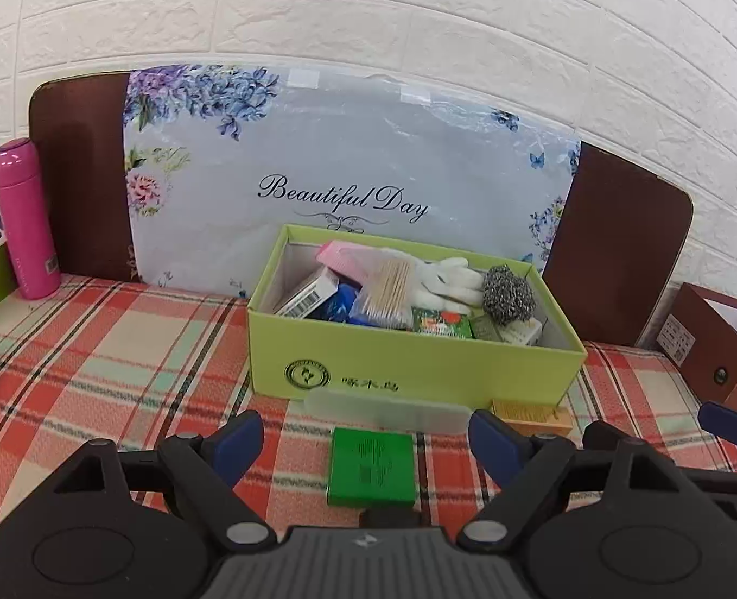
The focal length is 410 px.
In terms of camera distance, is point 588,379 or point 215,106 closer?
point 215,106

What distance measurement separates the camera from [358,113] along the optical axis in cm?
35.6

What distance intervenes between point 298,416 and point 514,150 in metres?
0.329

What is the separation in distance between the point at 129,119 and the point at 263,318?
27.5 centimetres

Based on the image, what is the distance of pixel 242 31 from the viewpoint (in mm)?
327

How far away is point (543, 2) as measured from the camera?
12.08 inches

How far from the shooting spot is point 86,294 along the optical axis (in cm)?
39.8

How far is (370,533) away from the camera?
59 mm

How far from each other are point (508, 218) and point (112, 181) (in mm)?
444

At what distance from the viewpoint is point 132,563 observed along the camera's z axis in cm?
4.4

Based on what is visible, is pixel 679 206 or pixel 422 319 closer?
pixel 422 319

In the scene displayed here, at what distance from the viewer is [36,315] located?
347 millimetres

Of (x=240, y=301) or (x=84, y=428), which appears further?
(x=240, y=301)

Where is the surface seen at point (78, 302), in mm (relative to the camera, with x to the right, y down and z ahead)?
(-339, -1, 384)

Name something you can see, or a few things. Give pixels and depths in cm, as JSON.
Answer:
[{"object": "steel scourer", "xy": [509, 294], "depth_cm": 33.7}, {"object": "gold box", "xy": [533, 416], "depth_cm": 32.0}, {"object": "white glove", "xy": [452, 275], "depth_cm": 40.4}, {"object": "toothpick bag", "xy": [387, 289], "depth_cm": 34.3}, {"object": "lime-green box", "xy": [414, 367], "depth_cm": 30.8}, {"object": "pink bottle", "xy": [26, 221], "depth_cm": 33.4}]

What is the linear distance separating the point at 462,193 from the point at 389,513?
0.308m

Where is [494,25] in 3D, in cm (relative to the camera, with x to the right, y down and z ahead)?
(12.7, -28.0, 32.6)

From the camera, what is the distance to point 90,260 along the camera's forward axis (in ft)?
1.408
